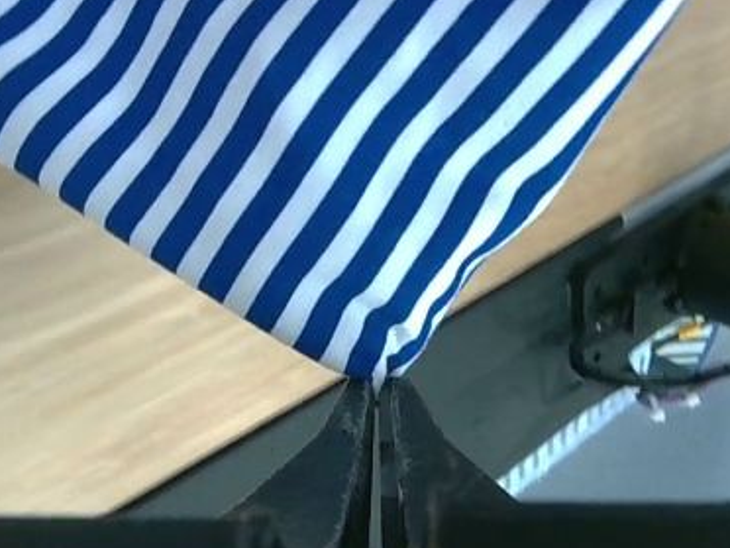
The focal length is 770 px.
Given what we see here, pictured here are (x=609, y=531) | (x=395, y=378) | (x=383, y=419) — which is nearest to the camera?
(x=609, y=531)

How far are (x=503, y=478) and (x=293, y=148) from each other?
0.966 feet

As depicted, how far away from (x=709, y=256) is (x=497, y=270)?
132 millimetres

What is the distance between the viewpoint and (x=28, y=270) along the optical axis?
0.212 metres

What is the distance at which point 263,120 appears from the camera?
0.140m

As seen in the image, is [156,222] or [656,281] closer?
[156,222]

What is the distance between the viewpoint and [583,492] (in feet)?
1.483

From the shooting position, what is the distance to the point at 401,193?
0.136m

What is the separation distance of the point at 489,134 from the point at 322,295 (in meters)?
0.041

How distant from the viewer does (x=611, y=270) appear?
376 millimetres

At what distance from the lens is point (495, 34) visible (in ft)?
0.440

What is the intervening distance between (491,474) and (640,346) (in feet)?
0.386

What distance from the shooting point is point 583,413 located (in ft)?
1.375

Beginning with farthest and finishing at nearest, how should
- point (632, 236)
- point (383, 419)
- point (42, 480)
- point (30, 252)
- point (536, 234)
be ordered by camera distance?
1. point (632, 236)
2. point (536, 234)
3. point (42, 480)
4. point (30, 252)
5. point (383, 419)

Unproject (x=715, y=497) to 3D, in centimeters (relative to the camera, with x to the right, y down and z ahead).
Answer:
(27.9, 17.8, 59.5)

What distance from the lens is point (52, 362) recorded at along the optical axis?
0.225 m

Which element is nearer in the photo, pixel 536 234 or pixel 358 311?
pixel 358 311

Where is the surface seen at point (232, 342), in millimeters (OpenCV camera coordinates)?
(-45, 23, 262)

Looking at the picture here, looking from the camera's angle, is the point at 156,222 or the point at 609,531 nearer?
the point at 609,531

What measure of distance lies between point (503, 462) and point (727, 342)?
0.218m

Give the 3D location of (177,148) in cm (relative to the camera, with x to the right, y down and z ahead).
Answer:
(-3.4, -2.3, 14.4)

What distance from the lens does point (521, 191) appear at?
13.8 centimetres

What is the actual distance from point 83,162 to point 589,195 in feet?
0.882
